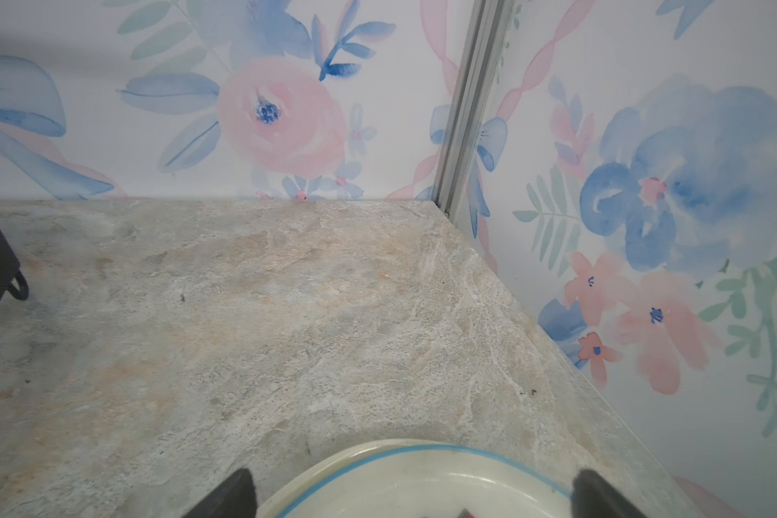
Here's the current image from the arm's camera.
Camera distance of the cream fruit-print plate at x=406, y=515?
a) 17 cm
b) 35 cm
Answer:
a
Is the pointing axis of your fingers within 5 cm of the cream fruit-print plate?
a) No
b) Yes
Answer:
a
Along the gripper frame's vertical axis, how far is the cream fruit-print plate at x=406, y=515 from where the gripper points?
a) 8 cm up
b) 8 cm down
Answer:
b
